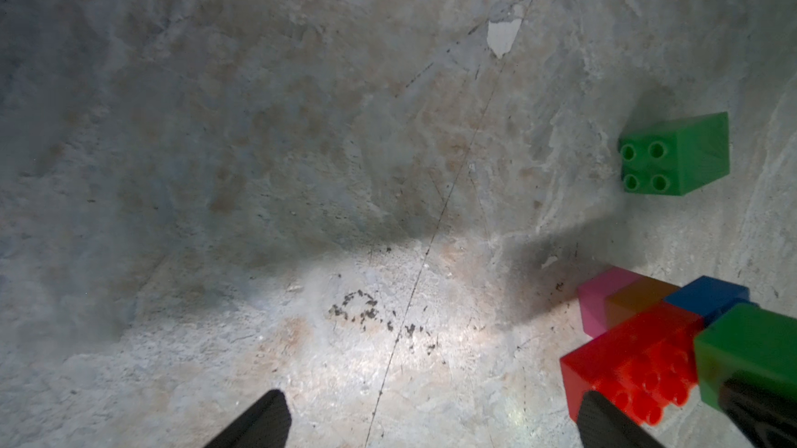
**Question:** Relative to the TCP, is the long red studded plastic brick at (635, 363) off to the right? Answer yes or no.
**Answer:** Yes

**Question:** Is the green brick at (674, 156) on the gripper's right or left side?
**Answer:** From what I can see, right.

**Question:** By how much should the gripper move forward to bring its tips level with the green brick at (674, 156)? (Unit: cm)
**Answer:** Approximately 9.1 centimetres.

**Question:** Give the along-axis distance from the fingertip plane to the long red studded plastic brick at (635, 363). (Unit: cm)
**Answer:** 2.6 centimetres.

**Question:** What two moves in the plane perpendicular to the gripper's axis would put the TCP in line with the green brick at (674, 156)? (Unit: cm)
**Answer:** It's 12.3 centimetres to the right and 4.7 centimetres up.

